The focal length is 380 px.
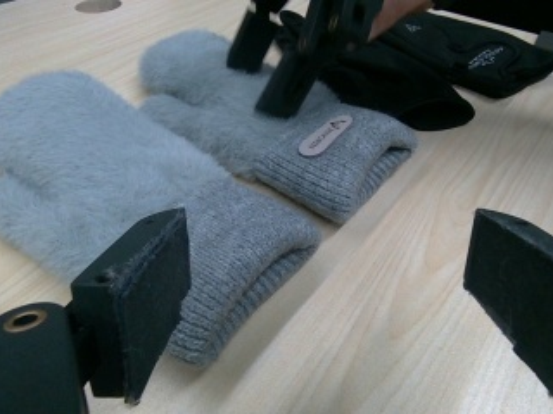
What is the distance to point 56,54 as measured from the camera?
1.146ft

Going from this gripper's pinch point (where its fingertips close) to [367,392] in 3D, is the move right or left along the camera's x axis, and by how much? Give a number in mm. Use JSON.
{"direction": "right", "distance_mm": 20}

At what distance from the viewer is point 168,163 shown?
20.8 centimetres

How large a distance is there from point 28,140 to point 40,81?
0.051m

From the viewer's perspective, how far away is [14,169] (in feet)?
0.692

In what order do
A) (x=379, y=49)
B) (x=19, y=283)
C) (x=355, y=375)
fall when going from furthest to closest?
(x=379, y=49), (x=19, y=283), (x=355, y=375)

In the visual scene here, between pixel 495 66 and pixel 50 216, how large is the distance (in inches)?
13.51

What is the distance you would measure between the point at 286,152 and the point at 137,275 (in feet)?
0.467

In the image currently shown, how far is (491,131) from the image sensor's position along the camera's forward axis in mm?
262

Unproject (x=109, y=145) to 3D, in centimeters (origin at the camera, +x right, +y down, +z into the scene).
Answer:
(-9.3, -3.4, 21.5)

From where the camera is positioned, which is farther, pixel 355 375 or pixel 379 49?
pixel 379 49

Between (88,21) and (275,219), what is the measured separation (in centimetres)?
36.4

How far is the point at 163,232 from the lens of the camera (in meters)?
0.085

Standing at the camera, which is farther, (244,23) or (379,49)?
(379,49)

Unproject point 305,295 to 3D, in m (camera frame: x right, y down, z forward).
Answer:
(0.014, 0.042, 0.176)

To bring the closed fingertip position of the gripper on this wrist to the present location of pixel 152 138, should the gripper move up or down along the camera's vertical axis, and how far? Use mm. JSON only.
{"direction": "up", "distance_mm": 47}

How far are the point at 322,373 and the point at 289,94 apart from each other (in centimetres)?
14.6

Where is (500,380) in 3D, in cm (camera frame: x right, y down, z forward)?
(9.1, 7.0, 14.6)

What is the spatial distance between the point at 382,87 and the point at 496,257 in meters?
0.227

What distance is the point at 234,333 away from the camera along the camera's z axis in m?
0.159

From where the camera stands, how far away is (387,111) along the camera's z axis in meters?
0.252

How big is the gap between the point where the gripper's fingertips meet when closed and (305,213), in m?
0.097

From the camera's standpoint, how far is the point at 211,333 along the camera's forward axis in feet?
0.456

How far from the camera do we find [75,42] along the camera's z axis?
1.201 ft

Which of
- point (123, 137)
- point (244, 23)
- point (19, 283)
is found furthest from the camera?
point (244, 23)

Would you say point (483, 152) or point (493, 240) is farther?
point (483, 152)

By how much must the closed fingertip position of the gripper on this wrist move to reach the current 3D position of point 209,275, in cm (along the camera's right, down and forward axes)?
(-4.1, 1.9, 3.3)
